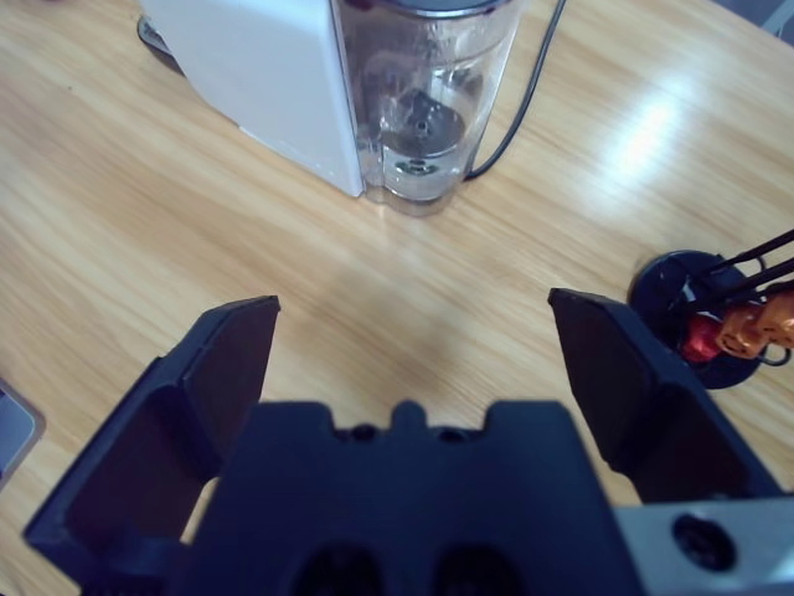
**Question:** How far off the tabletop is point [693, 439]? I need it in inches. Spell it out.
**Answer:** Eight inches

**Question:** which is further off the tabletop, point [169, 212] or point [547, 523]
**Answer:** Point [547, 523]

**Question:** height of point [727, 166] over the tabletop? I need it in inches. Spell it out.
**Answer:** Zero inches

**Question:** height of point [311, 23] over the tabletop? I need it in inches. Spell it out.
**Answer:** Six inches

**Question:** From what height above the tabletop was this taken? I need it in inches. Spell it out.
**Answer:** Eleven inches

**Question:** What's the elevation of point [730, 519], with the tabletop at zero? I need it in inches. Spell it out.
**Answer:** Nine inches

